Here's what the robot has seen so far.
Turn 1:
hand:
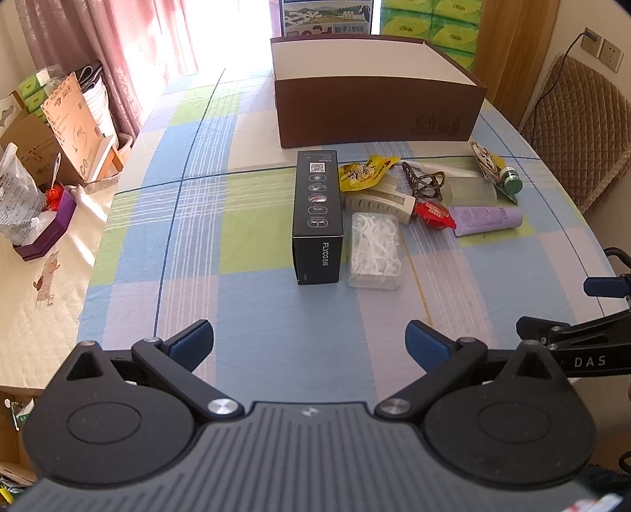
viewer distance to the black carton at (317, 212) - 26.0 centimeters
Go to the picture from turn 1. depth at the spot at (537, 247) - 32.7 centimeters
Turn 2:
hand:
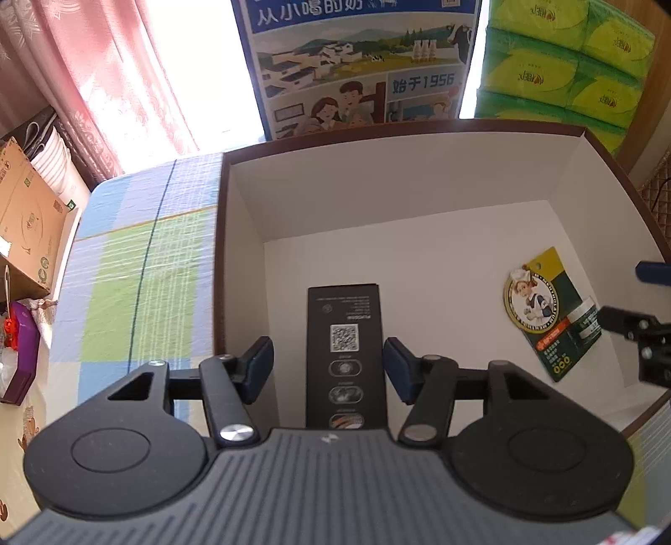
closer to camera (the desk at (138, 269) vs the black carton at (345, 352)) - the black carton
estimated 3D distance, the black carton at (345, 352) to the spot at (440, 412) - 10.2 centimeters
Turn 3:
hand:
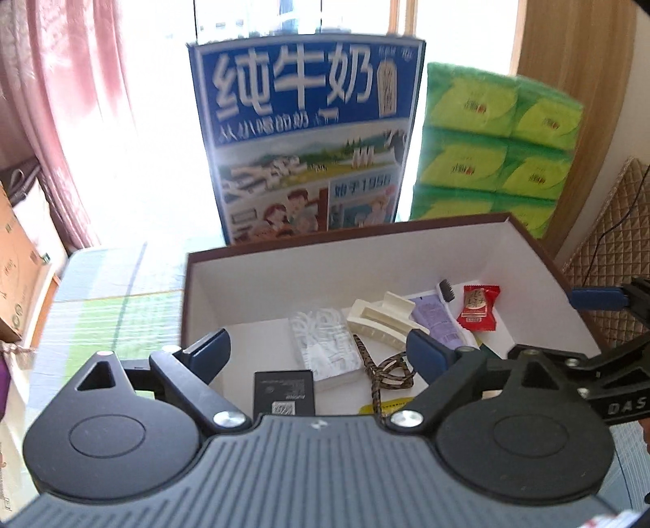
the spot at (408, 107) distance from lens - 28.2 centimeters
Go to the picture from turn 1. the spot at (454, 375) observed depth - 7.0 centimeters
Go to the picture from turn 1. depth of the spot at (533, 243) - 33.1 centimeters
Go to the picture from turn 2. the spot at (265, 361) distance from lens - 12.3 centimeters
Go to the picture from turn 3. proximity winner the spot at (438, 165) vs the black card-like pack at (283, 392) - the black card-like pack at (283, 392)
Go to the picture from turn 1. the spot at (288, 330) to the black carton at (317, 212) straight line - 11.7 centimeters
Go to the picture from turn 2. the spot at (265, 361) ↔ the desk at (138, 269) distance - 26.0 centimeters
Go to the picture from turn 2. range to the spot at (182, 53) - 84.0 centimeters
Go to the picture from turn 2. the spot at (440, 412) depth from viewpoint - 6.8 centimeters
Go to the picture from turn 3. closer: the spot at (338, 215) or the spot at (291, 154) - the spot at (291, 154)
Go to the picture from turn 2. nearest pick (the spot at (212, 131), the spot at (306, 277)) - the spot at (306, 277)
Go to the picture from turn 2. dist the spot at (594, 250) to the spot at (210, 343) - 39.3 centimeters
